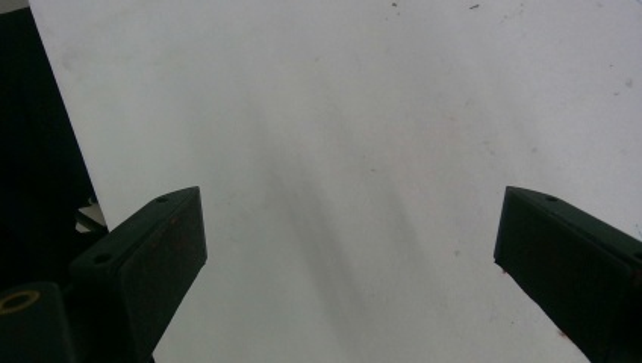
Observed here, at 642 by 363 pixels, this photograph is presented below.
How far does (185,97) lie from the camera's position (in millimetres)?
178

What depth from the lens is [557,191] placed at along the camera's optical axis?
0.546 feet

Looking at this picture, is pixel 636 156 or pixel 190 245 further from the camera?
pixel 636 156

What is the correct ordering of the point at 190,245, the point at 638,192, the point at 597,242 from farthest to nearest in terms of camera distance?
the point at 638,192, the point at 190,245, the point at 597,242

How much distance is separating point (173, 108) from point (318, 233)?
104mm

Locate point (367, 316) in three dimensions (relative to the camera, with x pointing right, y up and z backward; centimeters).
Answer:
(2.4, -6.9, -16.7)

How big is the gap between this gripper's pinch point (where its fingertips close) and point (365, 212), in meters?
0.06

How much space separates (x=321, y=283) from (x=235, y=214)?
0.06m

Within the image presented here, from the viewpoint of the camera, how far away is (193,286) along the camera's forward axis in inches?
6.76

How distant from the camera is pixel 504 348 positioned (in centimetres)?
16.3

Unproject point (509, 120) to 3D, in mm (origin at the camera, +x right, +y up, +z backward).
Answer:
(97, 31, -169)

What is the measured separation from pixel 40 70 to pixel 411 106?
0.33 meters

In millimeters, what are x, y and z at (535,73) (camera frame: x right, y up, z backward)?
(111, 56, -169)

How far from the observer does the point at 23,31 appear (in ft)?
0.98

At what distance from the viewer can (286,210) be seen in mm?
172

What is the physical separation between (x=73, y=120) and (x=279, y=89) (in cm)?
11.6

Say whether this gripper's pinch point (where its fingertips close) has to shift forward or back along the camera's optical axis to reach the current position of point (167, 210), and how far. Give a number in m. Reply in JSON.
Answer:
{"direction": "back", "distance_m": 0.031}

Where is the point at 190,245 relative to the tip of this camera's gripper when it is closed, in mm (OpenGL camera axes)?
(-45, -11, 22)

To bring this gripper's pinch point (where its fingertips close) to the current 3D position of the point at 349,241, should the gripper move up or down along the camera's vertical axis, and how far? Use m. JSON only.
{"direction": "down", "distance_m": 0.024}

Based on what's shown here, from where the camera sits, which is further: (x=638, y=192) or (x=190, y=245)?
(x=638, y=192)

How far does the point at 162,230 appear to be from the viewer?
75 mm

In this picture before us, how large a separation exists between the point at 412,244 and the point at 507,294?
0.176 feet

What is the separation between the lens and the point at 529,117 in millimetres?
168

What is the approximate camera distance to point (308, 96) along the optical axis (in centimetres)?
17.5

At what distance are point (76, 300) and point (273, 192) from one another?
0.12 metres

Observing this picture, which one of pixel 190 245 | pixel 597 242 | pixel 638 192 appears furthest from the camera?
pixel 638 192
